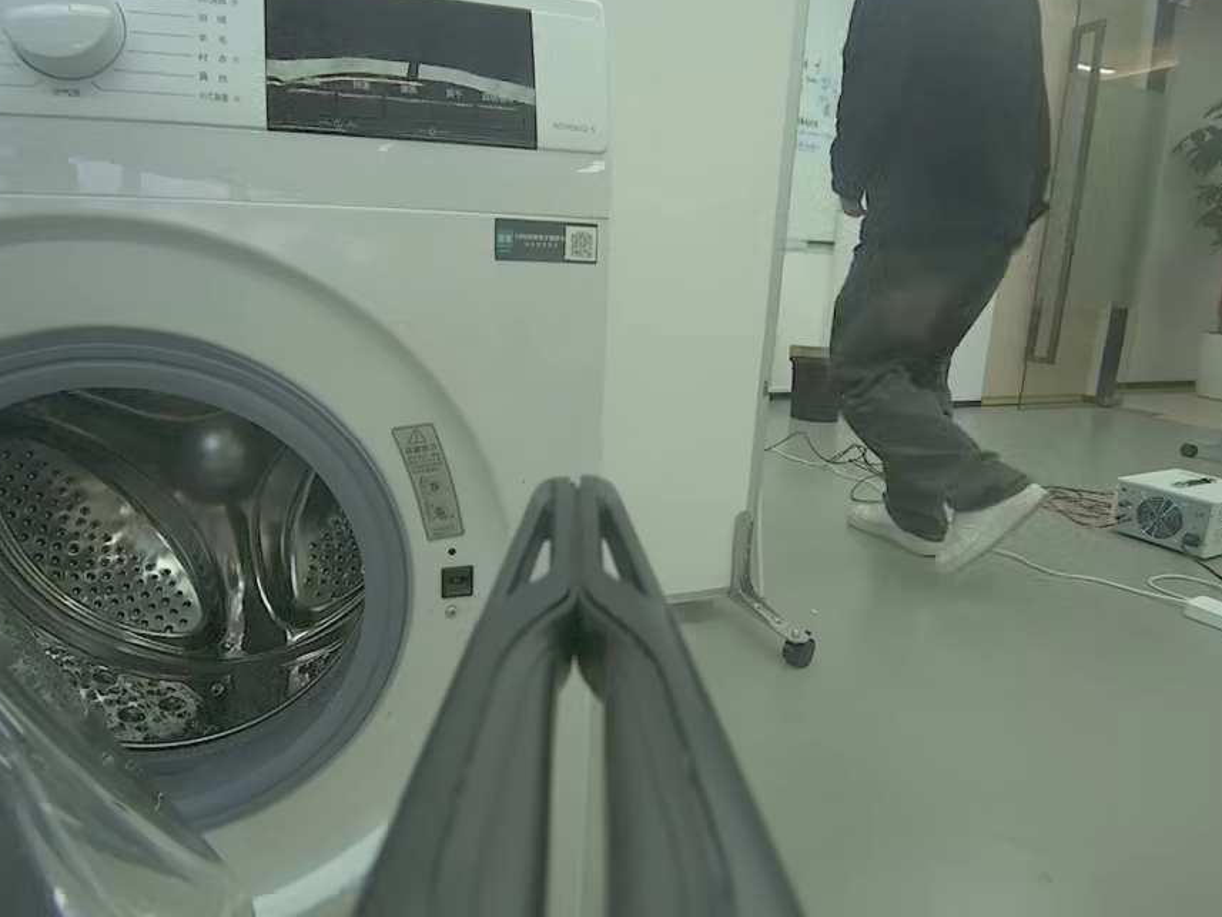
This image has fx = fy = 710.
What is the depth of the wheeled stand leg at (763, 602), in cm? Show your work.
Real size ≈ 24.9 cm
Endpoints: (733, 539), (795, 667)
Apparent size = √((795 - 733)² + (667 - 539)²) = 142 px
Distance from the camera = focal length × real size / apparent size = 710 × 24.9 / 142 = 124.5 cm
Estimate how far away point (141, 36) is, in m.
0.345
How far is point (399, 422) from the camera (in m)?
0.431
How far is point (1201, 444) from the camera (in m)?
2.950
